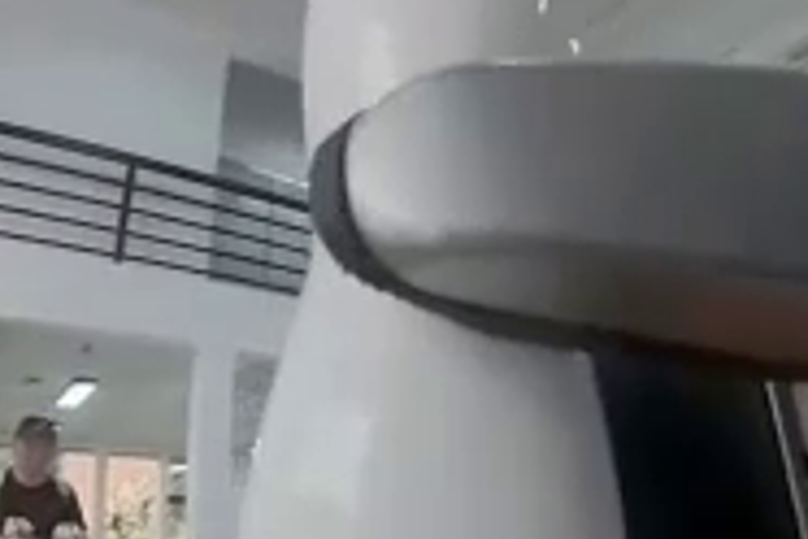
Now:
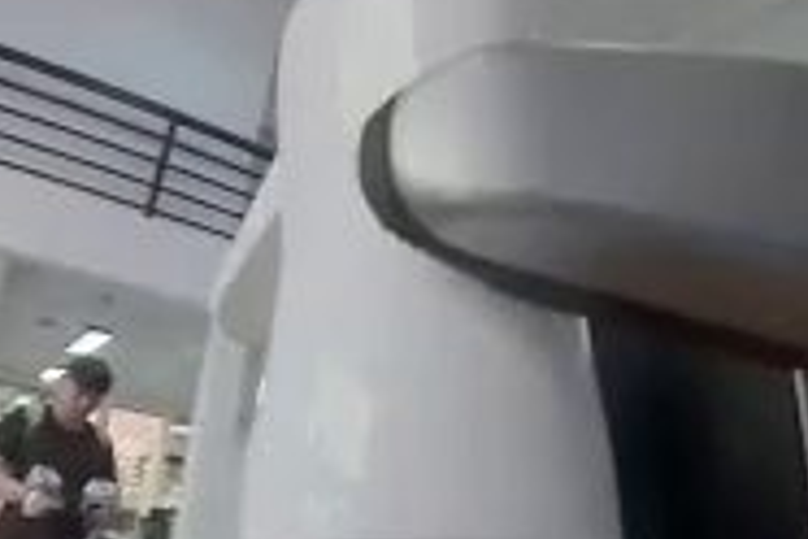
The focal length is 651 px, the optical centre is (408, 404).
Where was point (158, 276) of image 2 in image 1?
[135, 320]
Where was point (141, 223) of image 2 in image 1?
[111, 270]
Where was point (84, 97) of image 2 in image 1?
[41, 153]
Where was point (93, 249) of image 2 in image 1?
[67, 302]
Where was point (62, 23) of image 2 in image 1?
[9, 82]
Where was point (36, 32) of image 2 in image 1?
out of view
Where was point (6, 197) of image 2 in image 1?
out of view
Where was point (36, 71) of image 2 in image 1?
out of view
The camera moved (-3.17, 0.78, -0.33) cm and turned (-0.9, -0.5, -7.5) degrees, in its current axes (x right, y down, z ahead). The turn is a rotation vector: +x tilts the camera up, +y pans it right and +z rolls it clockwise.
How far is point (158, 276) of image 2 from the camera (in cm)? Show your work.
Match in image 1: (135, 320)
Lens distortion: too large to triangulate
Estimated depth ~ 566.7 cm
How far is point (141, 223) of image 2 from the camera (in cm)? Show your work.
Match in image 1: (111, 270)
Lens distortion: too large to triangulate
Estimated depth ~ 556.8 cm
